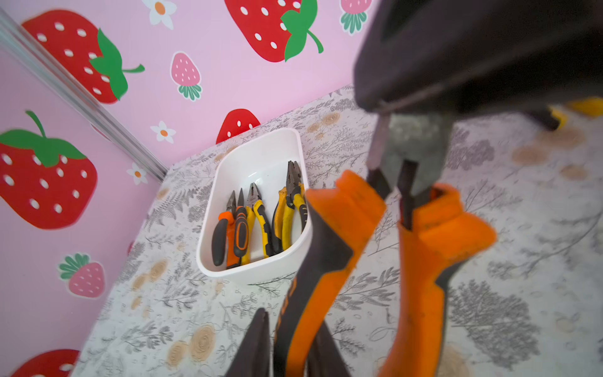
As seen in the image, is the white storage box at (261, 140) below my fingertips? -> No.
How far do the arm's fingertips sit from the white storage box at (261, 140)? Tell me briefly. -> Straight-line range from the fingertips to the white storage box at (261, 140): 0.327 m.
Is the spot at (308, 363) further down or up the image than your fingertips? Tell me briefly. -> In the image, the spot at (308, 363) appears further down.
